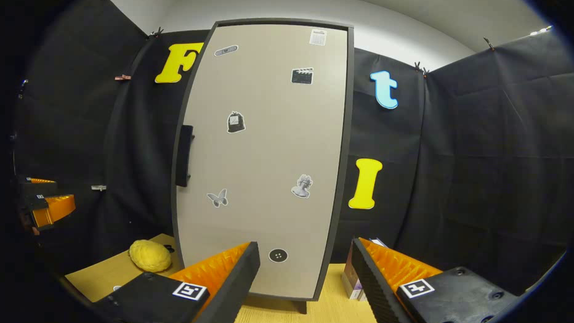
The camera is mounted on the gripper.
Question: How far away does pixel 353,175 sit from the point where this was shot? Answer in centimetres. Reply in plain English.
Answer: The depth of pixel 353,175 is 102.0cm.

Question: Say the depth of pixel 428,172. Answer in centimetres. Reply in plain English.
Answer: Along the camera's viewing axis, pixel 428,172 is 95.7cm out.

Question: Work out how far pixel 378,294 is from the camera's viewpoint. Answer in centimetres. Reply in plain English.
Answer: In this image, the depth of pixel 378,294 is roughly 7.3cm.

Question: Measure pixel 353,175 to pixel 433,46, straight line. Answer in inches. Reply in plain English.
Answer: Straight-line distance, pixel 353,175 to pixel 433,46: 57.8in.

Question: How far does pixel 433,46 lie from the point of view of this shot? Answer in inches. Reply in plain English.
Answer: In this image, the depth of pixel 433,46 is roughly 41.5in.

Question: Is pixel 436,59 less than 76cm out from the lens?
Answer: no

